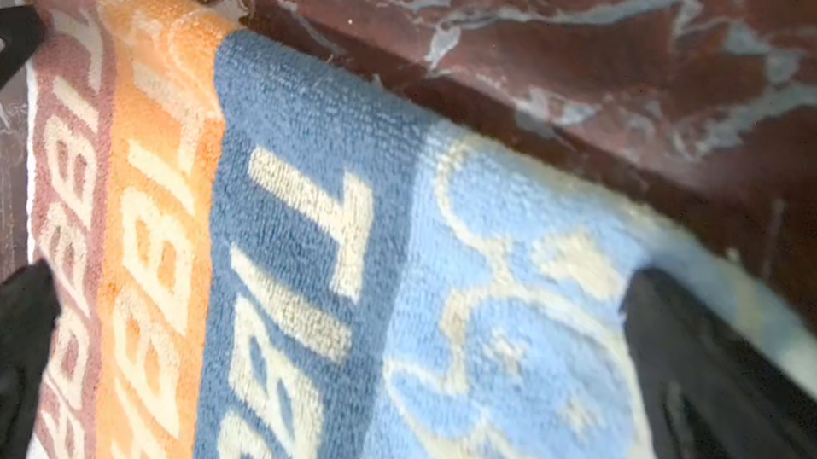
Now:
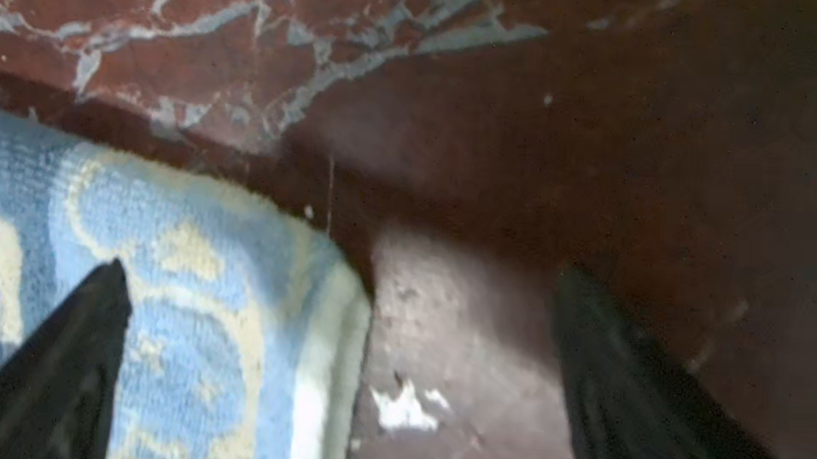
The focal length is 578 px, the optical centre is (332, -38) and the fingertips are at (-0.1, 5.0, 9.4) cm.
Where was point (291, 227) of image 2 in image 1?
[726, 271]
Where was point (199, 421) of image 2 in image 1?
[566, 446]
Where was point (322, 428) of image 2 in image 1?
out of view
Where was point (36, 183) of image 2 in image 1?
[402, 154]
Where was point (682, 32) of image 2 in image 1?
out of view
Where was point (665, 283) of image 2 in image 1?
out of view
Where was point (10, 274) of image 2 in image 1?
[356, 233]
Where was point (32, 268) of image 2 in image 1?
[382, 233]
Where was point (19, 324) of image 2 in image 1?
[358, 282]
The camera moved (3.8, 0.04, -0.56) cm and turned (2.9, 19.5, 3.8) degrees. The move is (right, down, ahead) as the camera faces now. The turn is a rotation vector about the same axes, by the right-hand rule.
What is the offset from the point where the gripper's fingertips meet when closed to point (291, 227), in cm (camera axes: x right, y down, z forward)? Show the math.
Match in image 1: (726, 271)
Lens distortion: small
Without the rotation = (726, 271) rotated by (-2.9, -19.5, -3.8) degrees = (507, 241)
Shift in x = 507 - 291 = 216 px
Pixels from centre = 507 - 332 = 175 px
Depth = (focal length * move right - pixels from centre * move ahead) / shift = (578 * 3.8 - 175 * (-0.56)) / 216 = (2196.4 - (-98)) / 216 = 2294.4 / 216 = 10.6 cm
Right of the camera: about -0.7 cm
Down from the camera: about 4.5 cm
Offset = (right, down, depth) - fingertips = (-0.7, 4.5, 10.6) - (-0.1, 5.0, 9.4) = (-0.6, -0.5, 1.2) cm
Would closing now pinch that exact spot? maybe
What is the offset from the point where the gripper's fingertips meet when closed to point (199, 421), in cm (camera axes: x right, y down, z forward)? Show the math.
Match in image 1: (566, 446)
Lens distortion: small
Without the rotation = (566, 446) rotated by (-2.9, -19.5, -3.8) degrees = (393, 445)
Shift in x = 393 - 199 = 194 px
Pixels from centre = 393 - 332 = 61 px
Depth = (focal length * move right - pixels from centre * move ahead) / shift = (578 * 3.8 - 61 * (-0.56)) / 194 = (2196.4 - (-34.16)) / 194 = 2230.56 / 194 = 11.5 cm
Right of the camera: about -2.6 cm
Down from the camera: about 8.6 cm
Offset = (right, down, depth) - fingertips = (-2.6, 8.6, 11.5) - (-0.1, 5.0, 9.4) = (-2.5, 3.6, 2.1) cm
Would closing now pinch that exact spot? no
